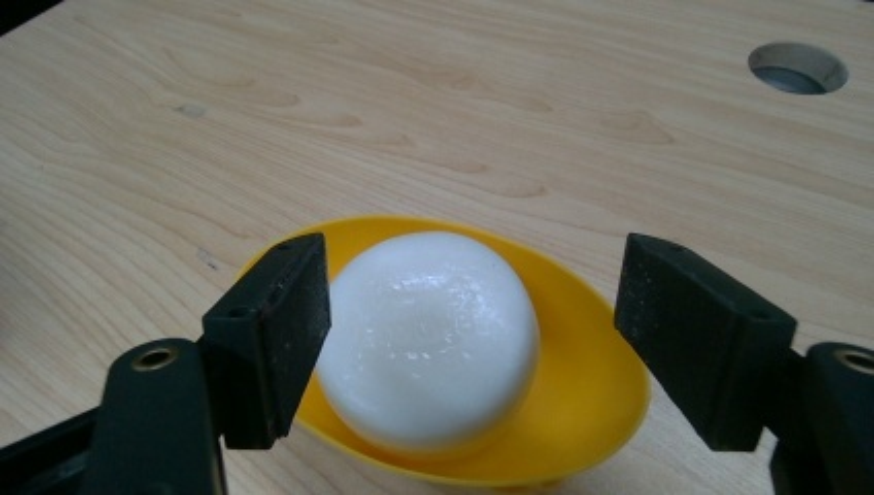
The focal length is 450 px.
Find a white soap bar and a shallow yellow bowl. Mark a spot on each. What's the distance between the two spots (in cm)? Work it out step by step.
White soap bar: pixel (429, 357), depth ≈ 11.8 cm
Shallow yellow bowl: pixel (574, 421), depth ≈ 12.6 cm
Gap in the image plane ≈ 4.5 cm
Depth gap = 12.6 - 11.8 = 0.8 cm
Total distance = √(gap in the image plane² + depth gap²) = √(4.5² + 0.8²) = 4.6 cm
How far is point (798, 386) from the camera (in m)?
0.065
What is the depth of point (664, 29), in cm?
28.9
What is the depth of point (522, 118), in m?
0.255
